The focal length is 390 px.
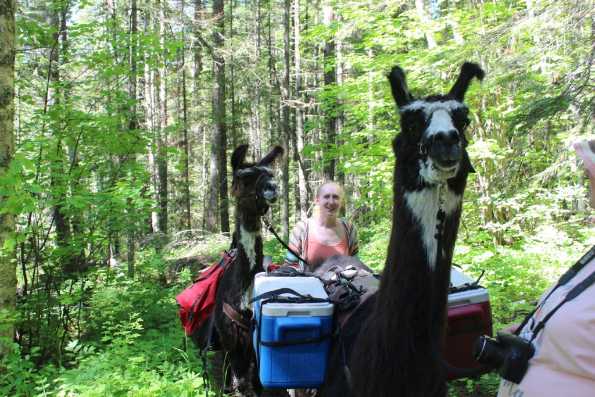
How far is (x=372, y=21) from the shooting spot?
9422mm

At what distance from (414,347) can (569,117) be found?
17.5 ft

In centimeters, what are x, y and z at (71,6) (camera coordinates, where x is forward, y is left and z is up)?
(550, 322, 274)

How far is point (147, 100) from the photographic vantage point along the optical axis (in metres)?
17.1

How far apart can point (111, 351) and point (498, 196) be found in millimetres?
5839

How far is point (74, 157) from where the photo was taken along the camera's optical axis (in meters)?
5.24

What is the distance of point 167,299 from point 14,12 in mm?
4769

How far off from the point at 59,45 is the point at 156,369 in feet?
15.2

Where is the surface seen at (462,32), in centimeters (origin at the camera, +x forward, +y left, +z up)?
(836, -357, 359)

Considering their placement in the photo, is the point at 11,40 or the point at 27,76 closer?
the point at 11,40

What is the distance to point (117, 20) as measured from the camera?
582 cm

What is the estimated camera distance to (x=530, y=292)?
211 inches

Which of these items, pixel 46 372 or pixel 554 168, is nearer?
pixel 46 372

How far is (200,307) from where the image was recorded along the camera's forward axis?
457 cm

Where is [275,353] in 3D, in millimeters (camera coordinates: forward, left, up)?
(2475, 143, -991)

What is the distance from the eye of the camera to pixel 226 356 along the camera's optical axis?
4238 millimetres

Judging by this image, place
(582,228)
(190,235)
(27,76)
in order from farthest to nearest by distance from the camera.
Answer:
(190,235) > (27,76) > (582,228)

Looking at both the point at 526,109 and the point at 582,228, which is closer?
the point at 526,109

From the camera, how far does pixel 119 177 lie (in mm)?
6027

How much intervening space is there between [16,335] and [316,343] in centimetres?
458

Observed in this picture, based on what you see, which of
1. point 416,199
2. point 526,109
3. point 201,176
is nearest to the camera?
point 416,199

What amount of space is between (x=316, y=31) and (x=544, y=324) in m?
9.98

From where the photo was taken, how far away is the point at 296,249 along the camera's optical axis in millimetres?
4453
